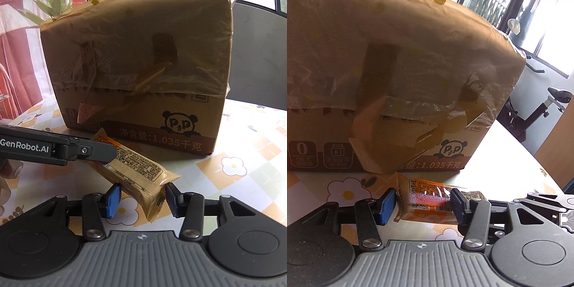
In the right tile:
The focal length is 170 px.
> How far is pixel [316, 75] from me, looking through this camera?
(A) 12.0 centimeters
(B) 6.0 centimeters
(A)
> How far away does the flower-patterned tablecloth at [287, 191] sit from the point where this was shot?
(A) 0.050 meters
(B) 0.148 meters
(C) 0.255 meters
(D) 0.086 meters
(B)
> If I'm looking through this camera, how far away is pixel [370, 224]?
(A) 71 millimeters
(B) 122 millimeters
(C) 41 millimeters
(A)
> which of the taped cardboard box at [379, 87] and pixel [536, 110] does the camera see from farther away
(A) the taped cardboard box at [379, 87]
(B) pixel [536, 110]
(B)
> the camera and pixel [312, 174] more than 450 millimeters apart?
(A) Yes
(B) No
(B)
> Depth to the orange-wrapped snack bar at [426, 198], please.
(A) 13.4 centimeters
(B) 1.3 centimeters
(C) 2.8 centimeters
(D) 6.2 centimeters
(A)
